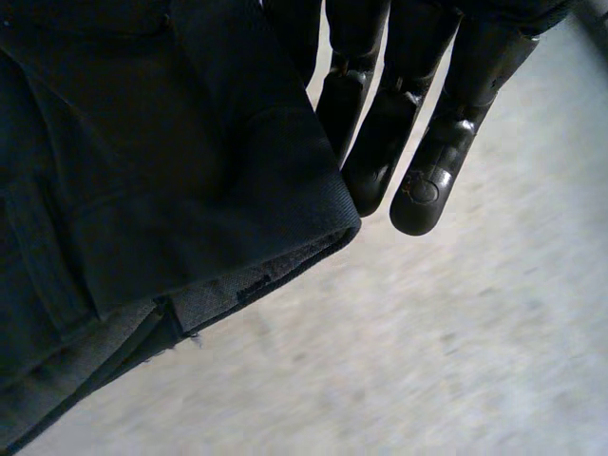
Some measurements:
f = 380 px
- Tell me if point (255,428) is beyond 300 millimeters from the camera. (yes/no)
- Yes.
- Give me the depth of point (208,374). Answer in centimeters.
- 49.4 centimeters, roughly.
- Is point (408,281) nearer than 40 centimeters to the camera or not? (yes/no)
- No.
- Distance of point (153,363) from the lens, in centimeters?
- Estimated at 47.7 centimeters.
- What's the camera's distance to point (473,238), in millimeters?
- About 718 millimeters.
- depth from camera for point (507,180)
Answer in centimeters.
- Depth: 80.2 centimeters.
